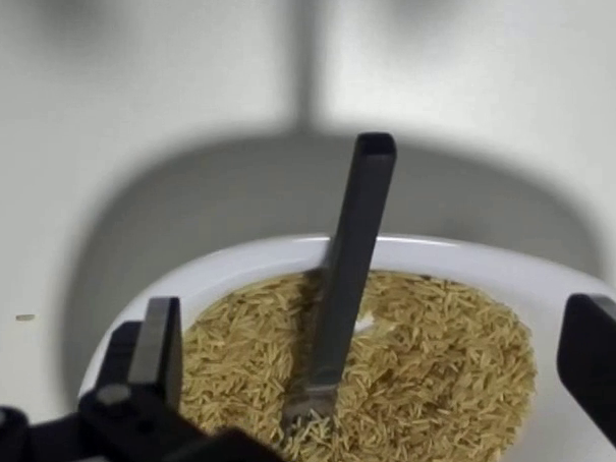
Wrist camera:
Along the viewing direction, how far away is the spot at pixel column 406, row 207 in cm?

Around 24.6 cm

I need to know if the spot at pixel column 518, row 204 is closer than 50 cm to the camera. Return a boolean.

True

Is the spot at pixel column 614, row 163 nearer the camera than the spot at pixel column 343, row 396 is? Return a boolean.

True

What's the depth of the spot at pixel column 353, row 85 in this frame in cm?

Around 21.9 cm

What's the depth to the spot at pixel column 460, row 112 in cm?

Around 22.8 cm

Find the depth of the spot at pixel column 163, row 61. Answer in cm.

Around 20.7 cm

